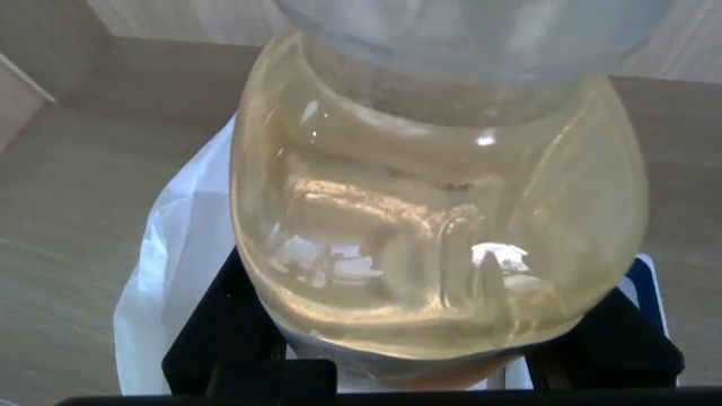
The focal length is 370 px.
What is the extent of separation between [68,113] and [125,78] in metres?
0.100

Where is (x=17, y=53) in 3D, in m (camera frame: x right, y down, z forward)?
(-0.449, -0.194, 0.481)

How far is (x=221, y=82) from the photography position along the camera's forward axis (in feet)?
1.805

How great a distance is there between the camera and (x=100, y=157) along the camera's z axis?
502mm

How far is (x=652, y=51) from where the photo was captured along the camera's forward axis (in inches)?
15.23

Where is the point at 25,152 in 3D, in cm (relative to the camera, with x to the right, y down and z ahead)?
(-47.3, -6.9, 51.7)

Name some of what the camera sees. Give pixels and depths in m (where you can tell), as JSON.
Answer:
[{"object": "bottle", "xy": [439, 226]}, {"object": "bag", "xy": [169, 259], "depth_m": 0.322}]

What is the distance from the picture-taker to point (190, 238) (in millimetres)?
329

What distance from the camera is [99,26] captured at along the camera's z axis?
0.569 m

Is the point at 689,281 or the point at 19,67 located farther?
the point at 19,67

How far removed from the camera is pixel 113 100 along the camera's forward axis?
0.566 m

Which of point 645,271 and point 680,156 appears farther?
point 680,156

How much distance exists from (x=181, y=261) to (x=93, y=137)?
33.5 cm

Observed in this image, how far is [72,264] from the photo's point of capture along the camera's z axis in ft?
1.358

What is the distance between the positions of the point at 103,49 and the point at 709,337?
823 mm

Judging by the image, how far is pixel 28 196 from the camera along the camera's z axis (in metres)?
0.479

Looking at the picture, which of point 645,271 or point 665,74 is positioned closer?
point 645,271

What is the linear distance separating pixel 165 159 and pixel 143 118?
100 mm
